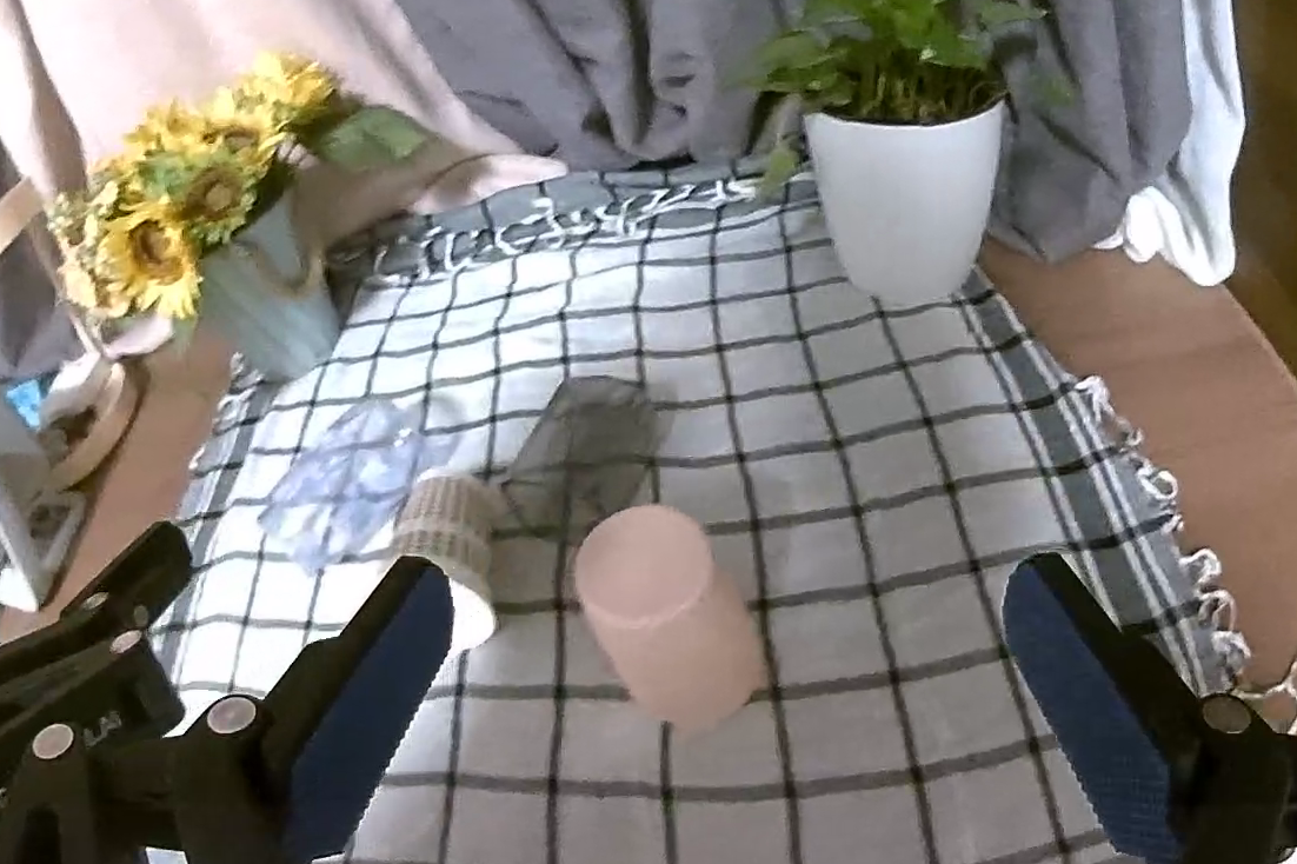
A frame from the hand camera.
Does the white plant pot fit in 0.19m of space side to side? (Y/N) Y
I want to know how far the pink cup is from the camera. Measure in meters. 0.262m
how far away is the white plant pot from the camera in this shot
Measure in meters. 0.451m
